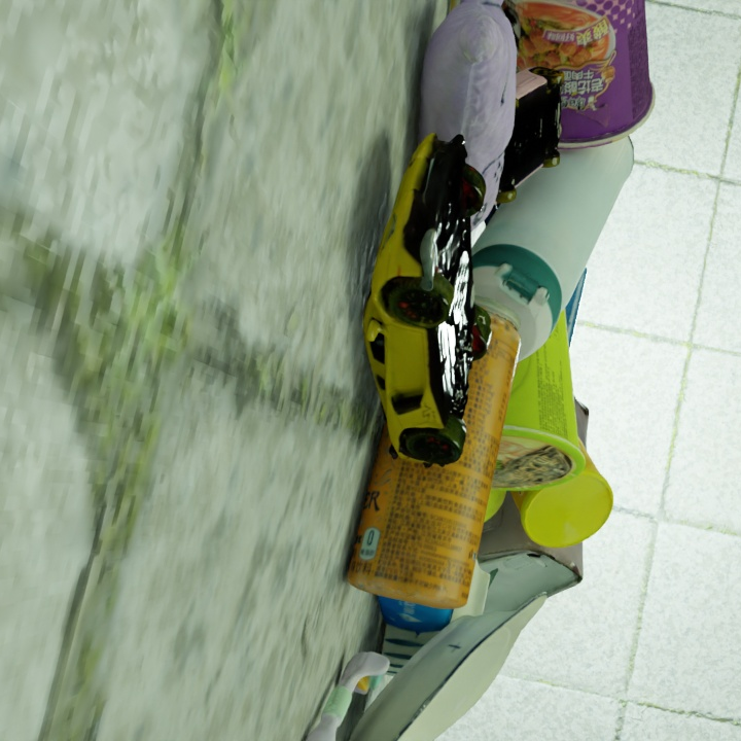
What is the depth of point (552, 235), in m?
0.551
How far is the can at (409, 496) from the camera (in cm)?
45.8
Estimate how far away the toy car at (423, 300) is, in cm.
36.6
